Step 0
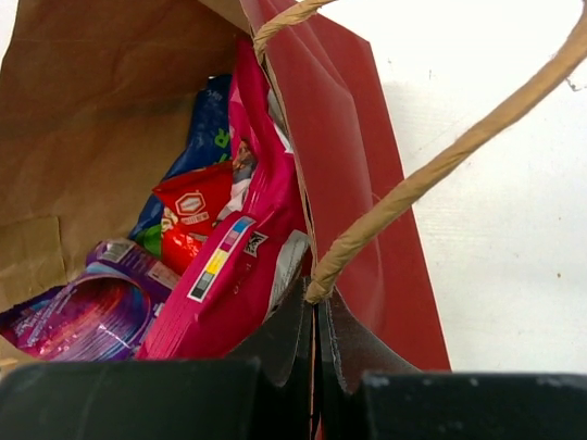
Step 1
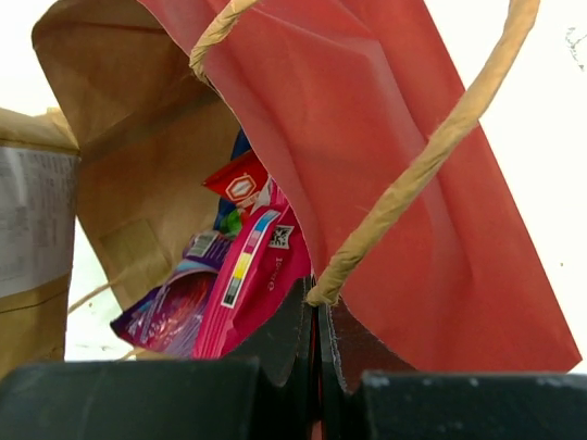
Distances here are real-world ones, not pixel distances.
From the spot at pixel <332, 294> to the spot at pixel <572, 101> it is thirty-eight centimetres.
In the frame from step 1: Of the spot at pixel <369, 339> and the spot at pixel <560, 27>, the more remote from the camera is the spot at pixel <560, 27>.
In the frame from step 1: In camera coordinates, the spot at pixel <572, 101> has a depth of thirty-eight centimetres.
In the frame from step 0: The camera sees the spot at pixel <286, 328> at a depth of ten centimetres.
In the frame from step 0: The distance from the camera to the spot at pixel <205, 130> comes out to thirty-one centimetres.
